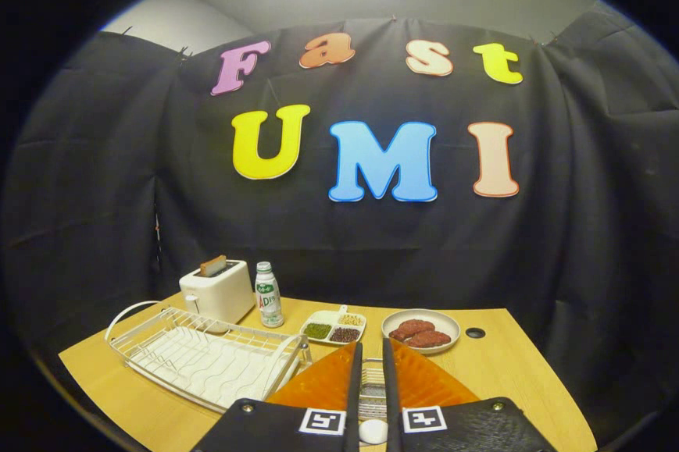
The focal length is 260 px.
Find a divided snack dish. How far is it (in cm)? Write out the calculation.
Location: (334, 328)
Edges: (305, 325), (365, 325)
Apparent size = 365 - 305 = 60 px
True size ≈ 15.7 cm
Distance = focal length · true size / apparent size = 260 · 15.7 / 60 = 68.0 cm
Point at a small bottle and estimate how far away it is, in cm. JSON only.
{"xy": [268, 293], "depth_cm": 58.6}
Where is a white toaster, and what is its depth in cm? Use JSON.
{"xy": [218, 290], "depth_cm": 51.8}
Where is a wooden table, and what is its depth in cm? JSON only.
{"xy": [517, 387], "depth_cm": 37.0}
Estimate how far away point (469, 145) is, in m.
0.78
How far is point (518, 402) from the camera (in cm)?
32.5
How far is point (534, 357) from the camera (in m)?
0.46
